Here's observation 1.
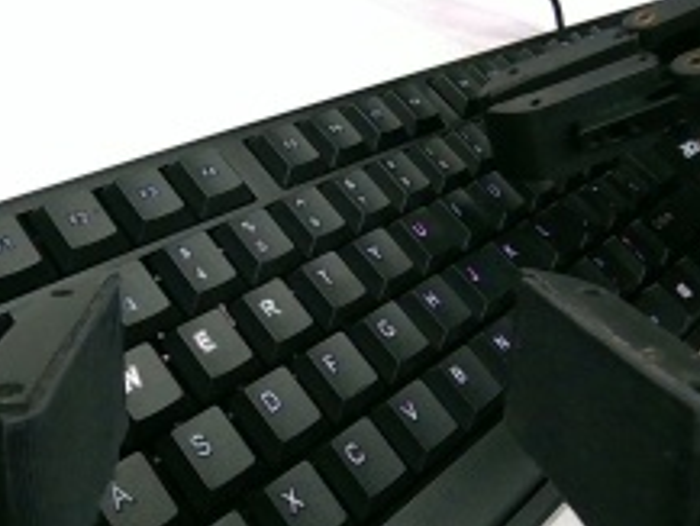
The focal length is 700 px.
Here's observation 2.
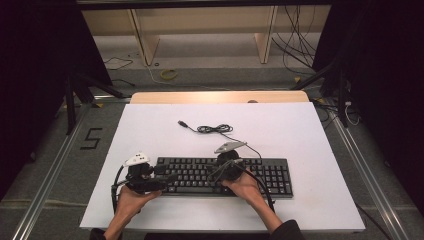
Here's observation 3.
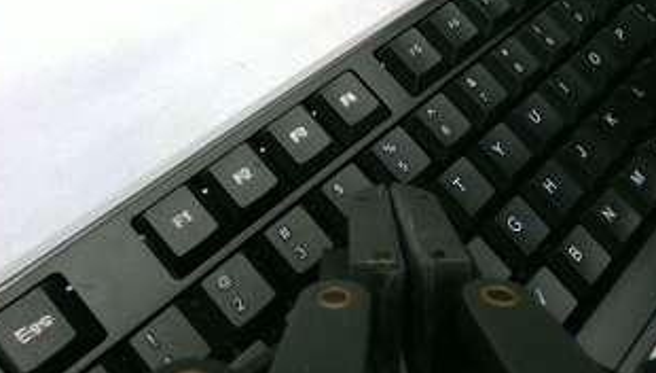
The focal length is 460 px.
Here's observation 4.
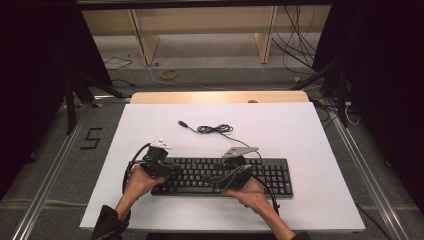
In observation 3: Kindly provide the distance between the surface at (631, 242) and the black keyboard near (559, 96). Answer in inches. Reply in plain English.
Roughly 2 inches.
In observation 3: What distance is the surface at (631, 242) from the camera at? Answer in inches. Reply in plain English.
Around 5 inches.
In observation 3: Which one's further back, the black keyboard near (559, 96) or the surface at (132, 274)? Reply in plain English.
The black keyboard near (559, 96) is more distant.
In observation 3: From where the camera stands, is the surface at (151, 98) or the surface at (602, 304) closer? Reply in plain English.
The surface at (602, 304) is closer.
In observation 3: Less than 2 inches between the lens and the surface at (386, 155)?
No
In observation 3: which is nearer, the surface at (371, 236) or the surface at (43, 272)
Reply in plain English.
The surface at (371, 236) is closer to the camera.
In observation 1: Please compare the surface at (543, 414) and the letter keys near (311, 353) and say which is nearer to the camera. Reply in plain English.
The surface at (543, 414) is in front.
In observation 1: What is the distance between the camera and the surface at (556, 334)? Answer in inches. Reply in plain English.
Approximately 4 inches.
